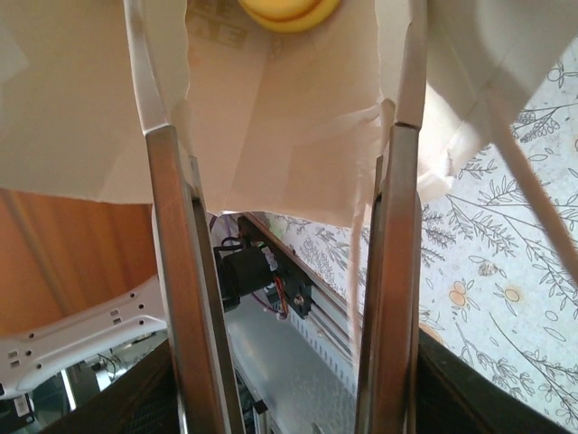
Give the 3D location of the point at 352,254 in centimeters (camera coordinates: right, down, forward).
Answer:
(5.9, 3.2, 33.1)

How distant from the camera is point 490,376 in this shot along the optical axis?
0.25 metres

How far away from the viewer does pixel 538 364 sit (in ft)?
0.70

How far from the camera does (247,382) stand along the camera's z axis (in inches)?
36.04

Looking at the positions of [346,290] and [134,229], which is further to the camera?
[134,229]

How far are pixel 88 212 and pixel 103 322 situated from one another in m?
0.33

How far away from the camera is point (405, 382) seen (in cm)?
6.9

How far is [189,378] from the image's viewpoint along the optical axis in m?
0.07

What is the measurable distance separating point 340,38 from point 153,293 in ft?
1.15

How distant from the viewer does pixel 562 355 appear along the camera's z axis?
0.654ft

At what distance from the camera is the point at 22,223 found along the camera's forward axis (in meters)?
0.61

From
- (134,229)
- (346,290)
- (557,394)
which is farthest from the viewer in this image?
(134,229)

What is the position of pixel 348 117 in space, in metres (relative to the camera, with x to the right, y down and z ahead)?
(0.037, -0.065, 0.224)

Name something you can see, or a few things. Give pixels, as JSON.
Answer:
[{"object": "paper bag", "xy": [280, 136]}]

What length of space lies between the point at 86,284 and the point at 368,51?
2.403 feet

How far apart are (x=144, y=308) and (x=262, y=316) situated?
0.891 feet

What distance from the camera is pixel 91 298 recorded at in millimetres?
745

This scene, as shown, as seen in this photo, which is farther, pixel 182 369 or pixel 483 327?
pixel 483 327
